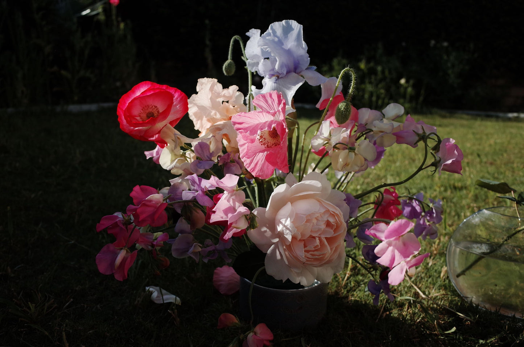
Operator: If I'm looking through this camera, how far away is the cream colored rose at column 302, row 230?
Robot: 56.5 cm
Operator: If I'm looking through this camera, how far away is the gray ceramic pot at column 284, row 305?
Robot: 71.5 cm
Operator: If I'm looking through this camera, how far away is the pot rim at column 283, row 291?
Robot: 69.8 cm
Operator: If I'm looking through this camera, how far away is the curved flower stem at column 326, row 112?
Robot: 67.0 cm
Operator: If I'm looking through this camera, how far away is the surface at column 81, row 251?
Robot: 96.7 cm
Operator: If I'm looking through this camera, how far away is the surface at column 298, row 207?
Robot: 56.6 cm
